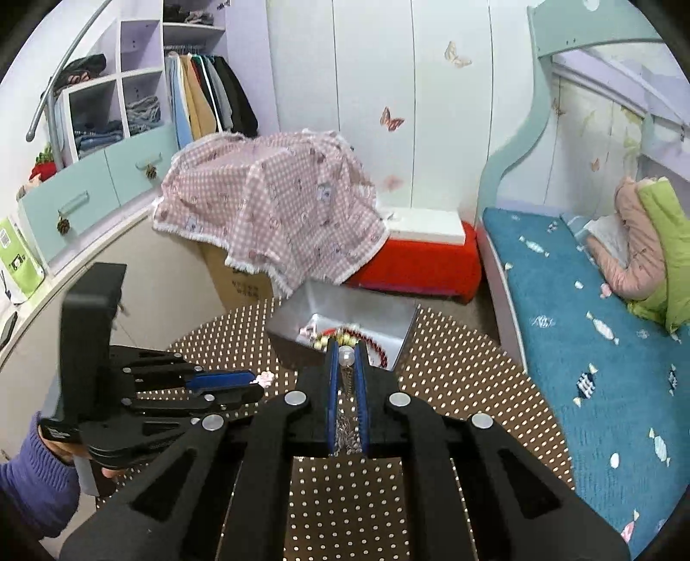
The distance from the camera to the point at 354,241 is 122.0 cm.
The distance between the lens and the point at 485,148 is 111.0 cm.
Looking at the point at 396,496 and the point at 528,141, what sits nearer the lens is the point at 396,496.
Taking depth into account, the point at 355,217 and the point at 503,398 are 105.6 cm apart.
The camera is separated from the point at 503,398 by 23.9 cm.
